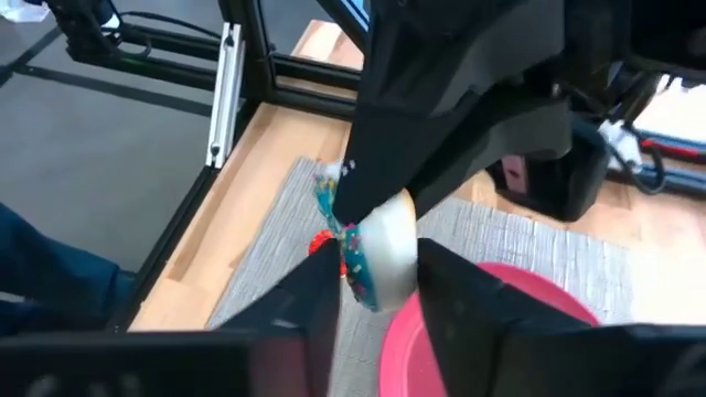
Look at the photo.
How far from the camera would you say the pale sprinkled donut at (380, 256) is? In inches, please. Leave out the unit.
3.9
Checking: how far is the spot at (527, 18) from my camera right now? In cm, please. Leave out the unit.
9.0
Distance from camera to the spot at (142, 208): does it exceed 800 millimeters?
Nope.
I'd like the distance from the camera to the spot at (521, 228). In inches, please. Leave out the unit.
14.7
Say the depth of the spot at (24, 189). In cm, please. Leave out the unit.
134.2
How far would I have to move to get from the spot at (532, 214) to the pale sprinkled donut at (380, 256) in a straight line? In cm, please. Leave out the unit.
34.1
